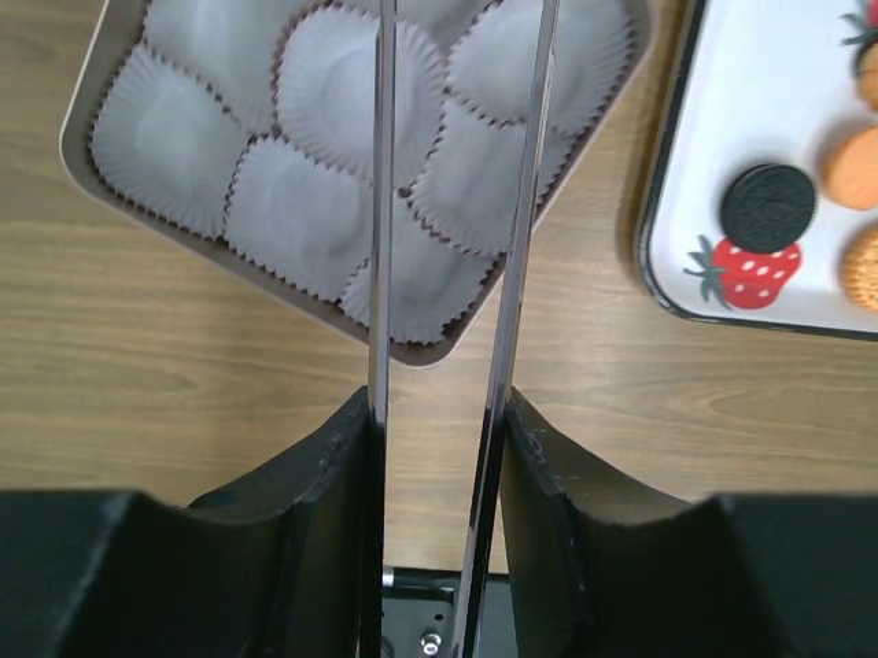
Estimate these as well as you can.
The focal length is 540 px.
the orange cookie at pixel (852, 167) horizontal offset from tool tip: 0.206 metres to the right
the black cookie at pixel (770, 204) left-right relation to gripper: right
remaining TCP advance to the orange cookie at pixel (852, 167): 0.149 metres
